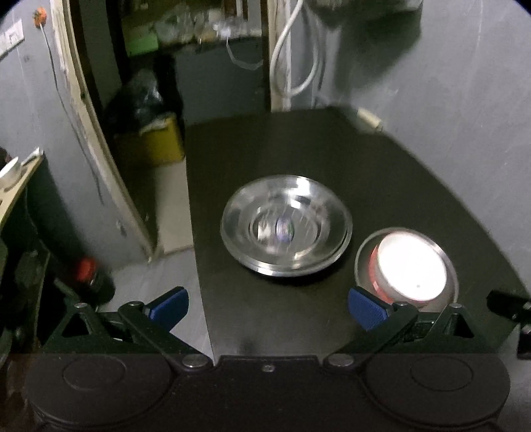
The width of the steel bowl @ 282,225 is 0.166 m.
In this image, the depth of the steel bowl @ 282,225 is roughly 0.335 m.
